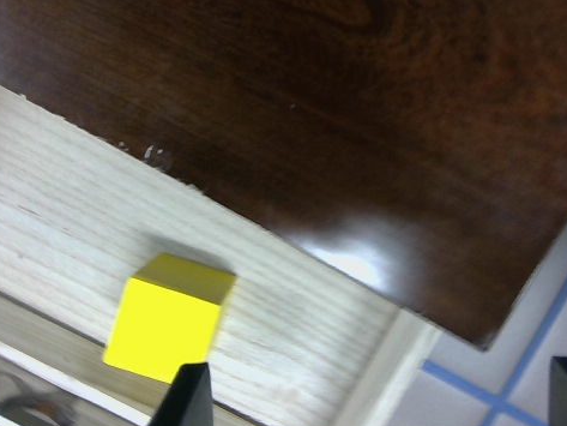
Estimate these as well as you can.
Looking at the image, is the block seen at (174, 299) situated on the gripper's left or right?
left
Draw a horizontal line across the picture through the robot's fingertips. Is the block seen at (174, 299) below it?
no
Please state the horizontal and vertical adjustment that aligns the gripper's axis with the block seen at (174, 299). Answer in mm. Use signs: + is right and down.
[-96, 24]
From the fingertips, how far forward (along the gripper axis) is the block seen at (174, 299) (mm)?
129
